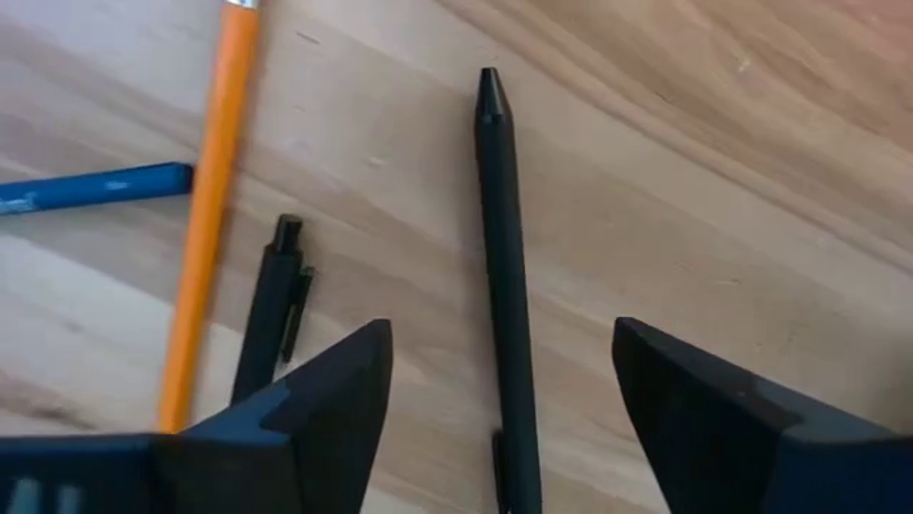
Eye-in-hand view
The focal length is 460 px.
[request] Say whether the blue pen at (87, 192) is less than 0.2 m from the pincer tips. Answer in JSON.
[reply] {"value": true}
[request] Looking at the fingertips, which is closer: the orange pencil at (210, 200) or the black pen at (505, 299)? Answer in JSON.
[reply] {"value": "black pen"}
